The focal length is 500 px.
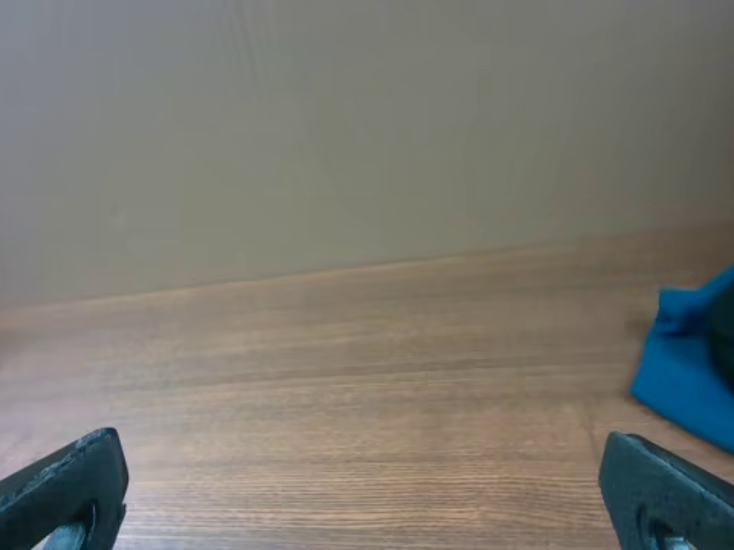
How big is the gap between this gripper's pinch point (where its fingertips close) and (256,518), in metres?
0.265

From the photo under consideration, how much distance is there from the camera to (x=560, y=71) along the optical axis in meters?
0.503

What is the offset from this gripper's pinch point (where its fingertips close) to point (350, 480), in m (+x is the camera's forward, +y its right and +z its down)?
(0.237, -0.012, 0.103)

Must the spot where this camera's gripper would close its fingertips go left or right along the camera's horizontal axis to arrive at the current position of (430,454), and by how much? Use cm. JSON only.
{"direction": "right", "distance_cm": 4.2}

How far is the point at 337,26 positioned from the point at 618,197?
0.362m

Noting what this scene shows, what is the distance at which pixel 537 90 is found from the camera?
1.689 feet

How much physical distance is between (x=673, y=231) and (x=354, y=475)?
46.9cm

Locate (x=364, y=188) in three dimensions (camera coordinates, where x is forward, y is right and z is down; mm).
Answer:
(593, -2, -103)

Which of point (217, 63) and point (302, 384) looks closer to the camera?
point (302, 384)

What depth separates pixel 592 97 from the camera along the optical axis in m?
0.510

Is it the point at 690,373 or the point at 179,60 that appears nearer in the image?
the point at 690,373

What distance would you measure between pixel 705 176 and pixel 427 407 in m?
0.413

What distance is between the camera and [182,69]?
0.556 metres

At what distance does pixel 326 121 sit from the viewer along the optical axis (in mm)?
561

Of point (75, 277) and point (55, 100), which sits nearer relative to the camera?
point (55, 100)

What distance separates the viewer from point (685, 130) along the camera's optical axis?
1.680ft

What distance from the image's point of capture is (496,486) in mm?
307

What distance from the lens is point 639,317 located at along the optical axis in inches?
17.21

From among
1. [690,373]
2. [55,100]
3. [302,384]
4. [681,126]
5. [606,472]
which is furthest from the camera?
[55,100]

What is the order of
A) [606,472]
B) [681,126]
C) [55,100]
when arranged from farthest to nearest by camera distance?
[55,100] > [681,126] > [606,472]

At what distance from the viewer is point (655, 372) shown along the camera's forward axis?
362 mm

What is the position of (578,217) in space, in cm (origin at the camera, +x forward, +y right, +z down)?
(57.3, 24.7, -6.7)

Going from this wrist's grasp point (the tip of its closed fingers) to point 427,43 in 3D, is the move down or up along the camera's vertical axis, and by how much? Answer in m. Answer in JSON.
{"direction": "up", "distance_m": 0.274}

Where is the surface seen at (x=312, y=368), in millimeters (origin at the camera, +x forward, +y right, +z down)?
(460, -50, 87)

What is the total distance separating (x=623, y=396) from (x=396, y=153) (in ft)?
1.135

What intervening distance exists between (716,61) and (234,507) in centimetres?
58.5

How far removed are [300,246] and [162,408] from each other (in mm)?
269
